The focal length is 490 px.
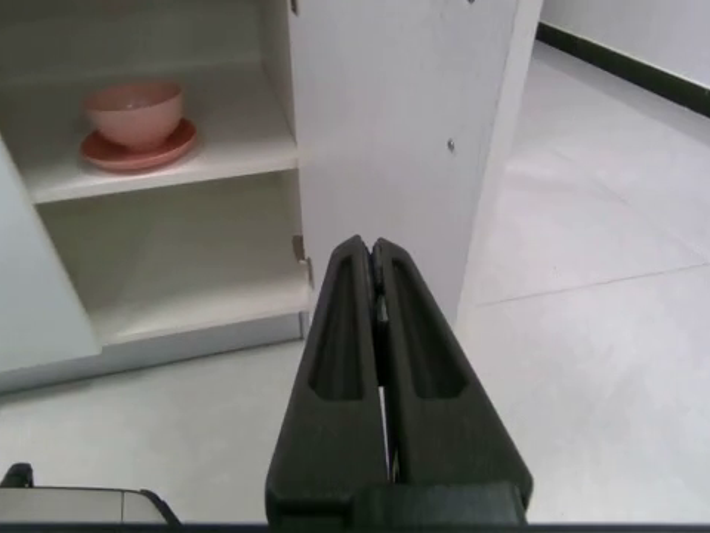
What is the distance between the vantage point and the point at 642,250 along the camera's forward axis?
44.88 inches

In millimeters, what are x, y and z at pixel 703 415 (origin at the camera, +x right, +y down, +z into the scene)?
(598, 255, 834)

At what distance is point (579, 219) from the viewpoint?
47.99 inches

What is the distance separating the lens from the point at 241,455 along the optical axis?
0.764 m

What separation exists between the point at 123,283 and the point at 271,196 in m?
0.371

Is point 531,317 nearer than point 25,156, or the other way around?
point 25,156

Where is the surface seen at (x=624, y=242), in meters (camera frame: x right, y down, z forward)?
(0.645, -0.058, 1.160)

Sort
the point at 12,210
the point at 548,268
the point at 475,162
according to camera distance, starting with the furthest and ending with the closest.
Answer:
the point at 548,268 > the point at 12,210 > the point at 475,162

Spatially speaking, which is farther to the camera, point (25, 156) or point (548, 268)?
point (548, 268)

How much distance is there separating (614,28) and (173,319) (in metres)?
1.969

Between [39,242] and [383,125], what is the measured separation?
1.699ft

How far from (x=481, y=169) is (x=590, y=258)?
926mm

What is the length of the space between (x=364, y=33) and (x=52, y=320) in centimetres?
63.8

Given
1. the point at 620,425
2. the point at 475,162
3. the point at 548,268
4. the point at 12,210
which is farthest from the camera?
the point at 548,268

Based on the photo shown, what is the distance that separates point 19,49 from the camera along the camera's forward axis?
0.884 meters

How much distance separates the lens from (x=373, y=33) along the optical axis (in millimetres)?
405

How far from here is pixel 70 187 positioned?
2.072ft

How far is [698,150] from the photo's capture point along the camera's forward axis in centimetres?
147.6

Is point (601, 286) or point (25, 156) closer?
point (25, 156)

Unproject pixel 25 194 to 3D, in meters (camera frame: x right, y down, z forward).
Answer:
(-0.432, -0.094, 0.608)

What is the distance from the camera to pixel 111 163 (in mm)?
652

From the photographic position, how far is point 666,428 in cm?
81.3

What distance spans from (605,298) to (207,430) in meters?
0.840
